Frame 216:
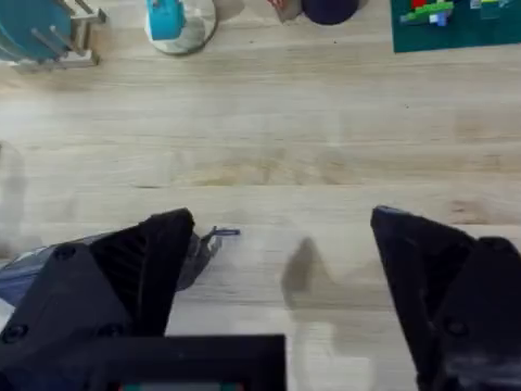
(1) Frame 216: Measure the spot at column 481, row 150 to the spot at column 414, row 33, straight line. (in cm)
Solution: 16.5
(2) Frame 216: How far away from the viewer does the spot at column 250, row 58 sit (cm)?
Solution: 51.0
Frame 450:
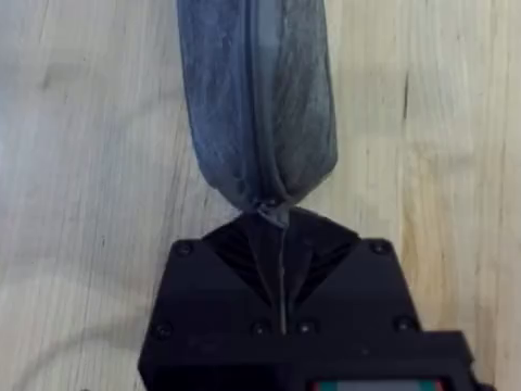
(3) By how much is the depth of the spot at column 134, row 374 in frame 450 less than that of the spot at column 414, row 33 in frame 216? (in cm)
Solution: 26.4
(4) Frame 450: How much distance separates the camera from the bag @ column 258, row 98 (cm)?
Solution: 17.6
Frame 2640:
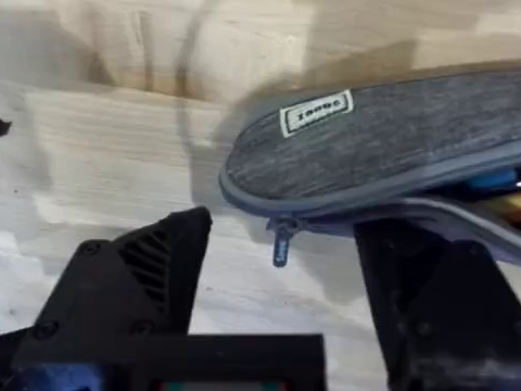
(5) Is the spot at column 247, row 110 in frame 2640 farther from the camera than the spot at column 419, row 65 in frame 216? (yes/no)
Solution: no
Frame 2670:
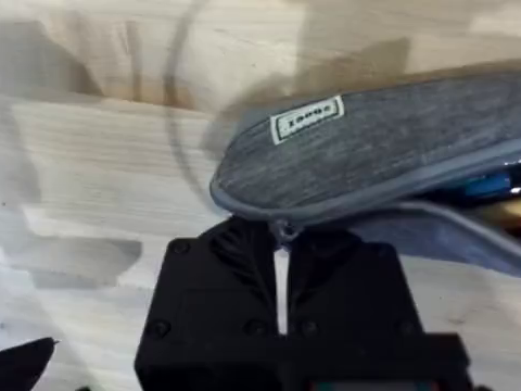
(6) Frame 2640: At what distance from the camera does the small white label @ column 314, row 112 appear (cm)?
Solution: 19.4
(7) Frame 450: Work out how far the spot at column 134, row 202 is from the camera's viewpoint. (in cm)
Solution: 22.1
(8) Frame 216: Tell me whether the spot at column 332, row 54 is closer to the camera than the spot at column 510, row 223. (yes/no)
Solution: no
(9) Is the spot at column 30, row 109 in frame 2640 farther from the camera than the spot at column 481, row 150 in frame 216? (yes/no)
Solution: no
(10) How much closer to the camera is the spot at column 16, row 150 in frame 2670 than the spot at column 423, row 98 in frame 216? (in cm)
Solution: 18.2
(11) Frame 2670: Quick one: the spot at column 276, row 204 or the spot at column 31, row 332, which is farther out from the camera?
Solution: spot at column 31, row 332
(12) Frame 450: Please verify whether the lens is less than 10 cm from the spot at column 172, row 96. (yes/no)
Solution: no
